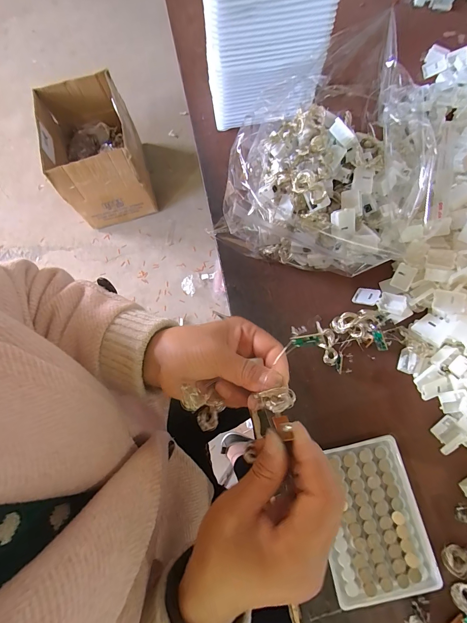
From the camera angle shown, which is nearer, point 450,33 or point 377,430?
point 377,430

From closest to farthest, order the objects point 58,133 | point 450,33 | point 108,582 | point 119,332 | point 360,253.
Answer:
point 108,582 → point 119,332 → point 360,253 → point 450,33 → point 58,133

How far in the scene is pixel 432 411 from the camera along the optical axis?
307 millimetres

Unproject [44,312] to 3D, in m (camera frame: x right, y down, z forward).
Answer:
(-0.180, 0.001, 0.287)

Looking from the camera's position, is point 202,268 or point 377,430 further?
point 202,268

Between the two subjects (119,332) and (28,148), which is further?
(28,148)

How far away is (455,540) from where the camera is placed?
0.277m

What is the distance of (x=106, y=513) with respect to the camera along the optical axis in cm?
19.5

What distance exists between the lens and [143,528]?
0.203 metres

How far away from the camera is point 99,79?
101.1 cm

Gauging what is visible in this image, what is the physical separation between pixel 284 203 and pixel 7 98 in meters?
1.628

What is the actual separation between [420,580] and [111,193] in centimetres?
117.5

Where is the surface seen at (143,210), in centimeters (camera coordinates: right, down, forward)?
(-35.0, -39.4, 116.2)

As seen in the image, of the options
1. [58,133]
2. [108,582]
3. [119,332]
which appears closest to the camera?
[108,582]

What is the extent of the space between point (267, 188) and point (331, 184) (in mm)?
73

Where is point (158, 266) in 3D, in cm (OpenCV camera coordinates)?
(-29.3, -17.7, 117.3)

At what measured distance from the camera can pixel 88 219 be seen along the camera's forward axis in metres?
1.137

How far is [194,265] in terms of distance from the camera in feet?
3.802

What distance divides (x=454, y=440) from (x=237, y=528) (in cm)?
23.8

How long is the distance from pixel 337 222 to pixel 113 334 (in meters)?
0.232

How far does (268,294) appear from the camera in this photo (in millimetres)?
353

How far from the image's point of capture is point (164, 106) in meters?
1.464

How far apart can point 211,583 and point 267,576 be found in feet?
0.126
